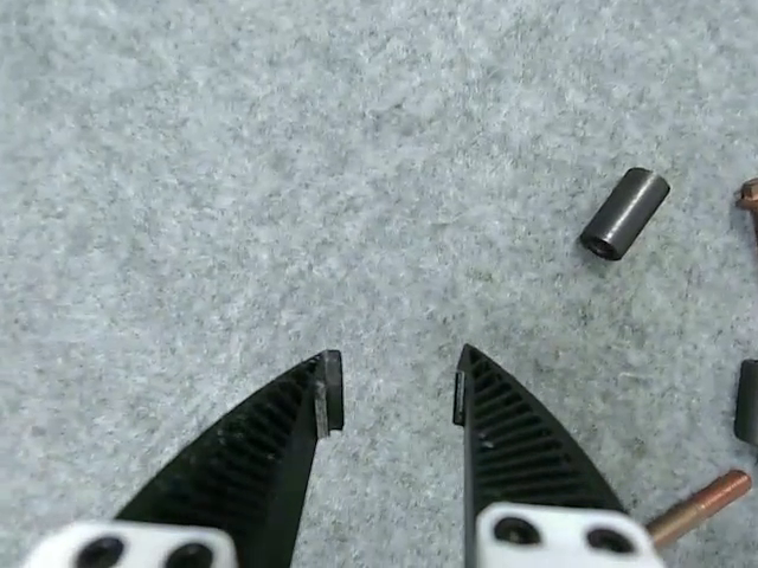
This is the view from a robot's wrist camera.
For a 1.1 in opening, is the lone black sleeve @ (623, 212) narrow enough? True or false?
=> true
